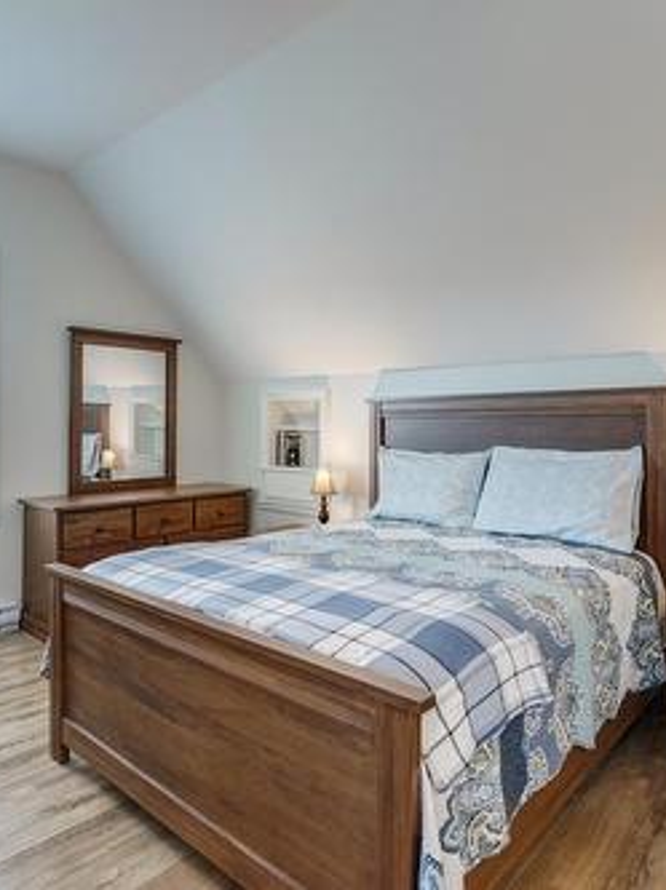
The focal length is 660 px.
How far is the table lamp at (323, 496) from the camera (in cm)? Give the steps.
Edge pixels: (322, 468), (325, 525)
Real size ≈ 35.8 cm
Size in pixels = √((325 − 322)² + (525 − 468)²) = 57 px
Distance = focal length × real size ÷ size in pixels = 660 × 35.8 ÷ 57 = 414.5 cm
